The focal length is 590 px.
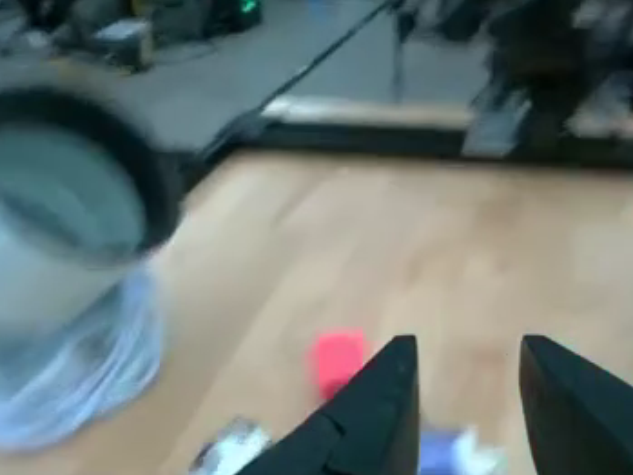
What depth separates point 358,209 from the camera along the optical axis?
57.8 cm

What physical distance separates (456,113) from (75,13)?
14.667 ft

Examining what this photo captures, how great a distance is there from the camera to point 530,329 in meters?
0.404

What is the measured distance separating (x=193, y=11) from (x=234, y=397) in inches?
186.31

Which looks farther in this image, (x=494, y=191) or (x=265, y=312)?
(x=494, y=191)

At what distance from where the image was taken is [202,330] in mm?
451

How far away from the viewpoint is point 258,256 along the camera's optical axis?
20.78 inches

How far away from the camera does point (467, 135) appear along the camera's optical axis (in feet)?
2.155

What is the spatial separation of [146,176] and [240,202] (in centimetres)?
24.0

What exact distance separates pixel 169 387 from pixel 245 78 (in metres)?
3.570

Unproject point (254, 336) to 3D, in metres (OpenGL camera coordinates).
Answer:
(-0.043, -0.072, -0.437)

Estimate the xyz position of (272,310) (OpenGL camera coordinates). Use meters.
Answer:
(-0.032, -0.056, -0.460)

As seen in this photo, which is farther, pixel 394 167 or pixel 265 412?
pixel 394 167

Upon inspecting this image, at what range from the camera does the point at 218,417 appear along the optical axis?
37.6cm

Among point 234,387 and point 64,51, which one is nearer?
point 234,387

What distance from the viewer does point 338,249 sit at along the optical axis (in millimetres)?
522

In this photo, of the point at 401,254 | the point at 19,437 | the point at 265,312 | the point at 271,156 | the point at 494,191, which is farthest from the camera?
the point at 271,156

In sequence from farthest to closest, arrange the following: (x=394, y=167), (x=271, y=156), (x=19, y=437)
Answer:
(x=271, y=156) → (x=394, y=167) → (x=19, y=437)

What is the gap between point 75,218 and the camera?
394 millimetres

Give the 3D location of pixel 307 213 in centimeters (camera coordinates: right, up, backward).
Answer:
(-0.7, 2.4, -58.5)

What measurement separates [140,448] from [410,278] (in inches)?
9.06

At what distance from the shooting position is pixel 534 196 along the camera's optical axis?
561 millimetres

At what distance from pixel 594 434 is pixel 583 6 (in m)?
0.405
